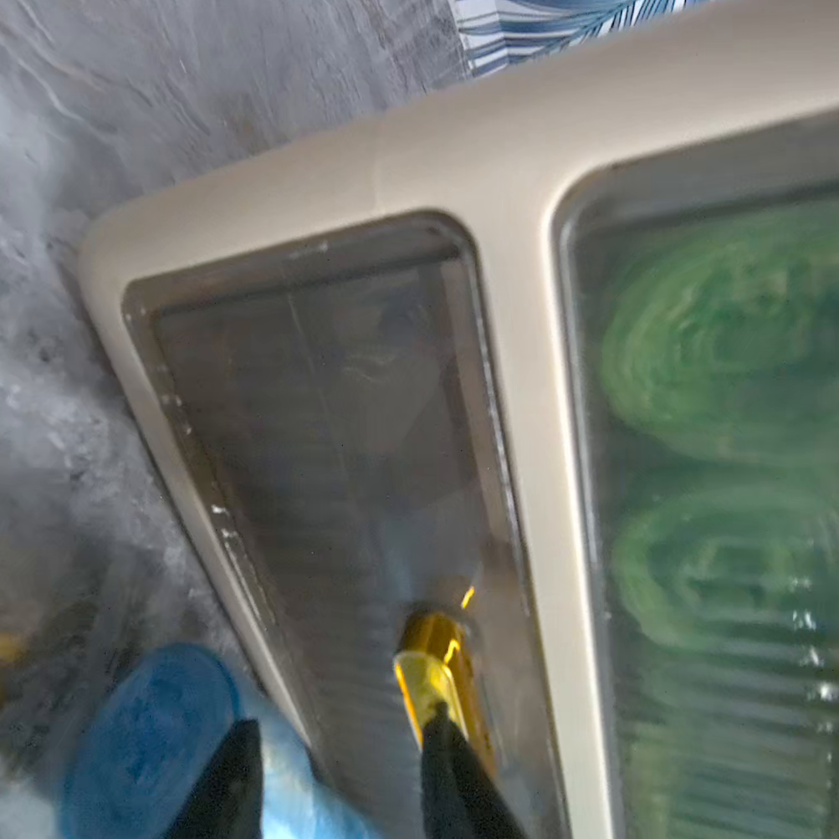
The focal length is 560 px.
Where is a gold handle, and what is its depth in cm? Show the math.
Position in the image: (433, 664)
Endpoints: (405, 704), (475, 689)
Apparent span = sqrt((475 - 405)^2 + (704 - 689)^2) = 72 px
Physical span: about 1.3 cm
Distance from the camera = focal length * physical span / apparent span = 560 * 1.3 / 72 = 10.1 cm
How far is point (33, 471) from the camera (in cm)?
10.1
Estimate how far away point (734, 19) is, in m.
0.06
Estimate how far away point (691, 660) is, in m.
0.09
